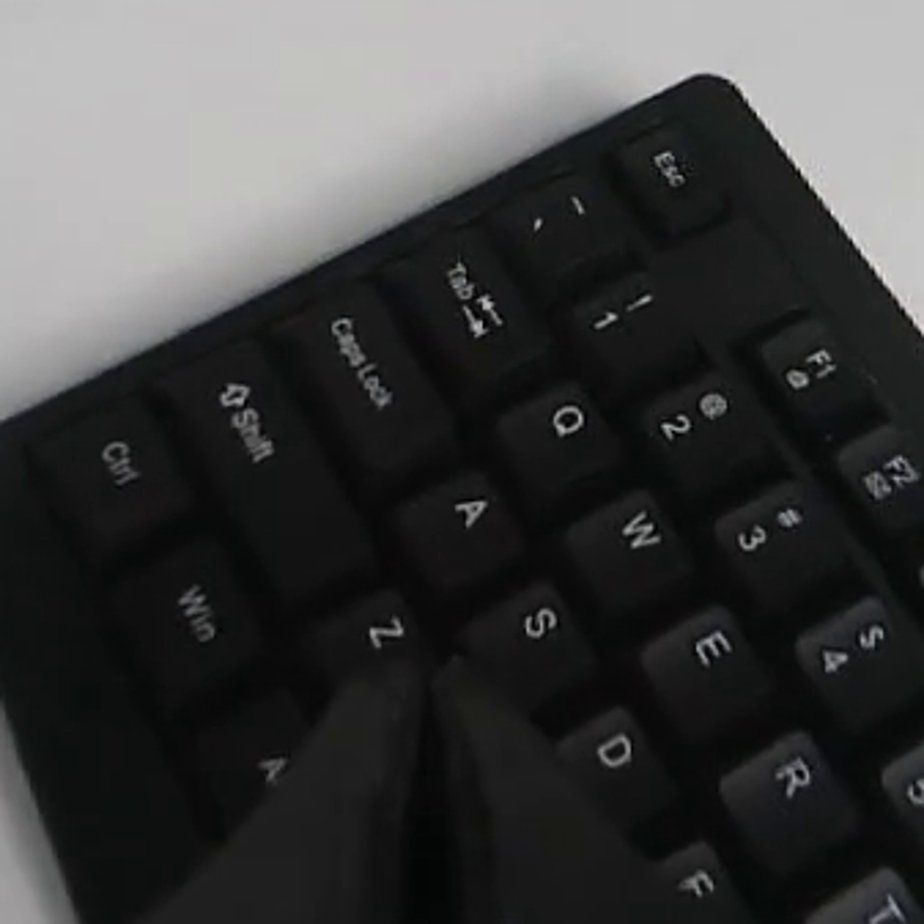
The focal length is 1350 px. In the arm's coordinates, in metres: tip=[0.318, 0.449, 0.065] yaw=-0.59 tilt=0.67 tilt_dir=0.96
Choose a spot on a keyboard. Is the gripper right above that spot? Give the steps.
Keyboard: pixel (607, 437)
Where the gripper would land: (393, 855)
Offset right in the image: about 0.029 m
Offset up in the image: about 0.057 m
Image right, in the arm's axes = (cos(yaw), sin(yaw)) = (cos(-0.59), sin(-0.59)) = (0.831, -0.556)
Image up, in the arm's axes = (-sin(yaw), cos(yaw)) = (0.556, 0.831)
Move = offset right * image right + offset up * image up = 0.029 * (0.831, -0.556) + 0.057 * (0.556, 0.831) = (0.056, 0.031) m
Target = tip + move = (0.318, 0.449) + (0.056, 0.031) = (0.374, 0.480) m
Distance to move = sqrt(0.056^2 + 0.031^2) = 0.064 m
Lined up (within 0.02 m)? 0.064 >= 0.02, so no
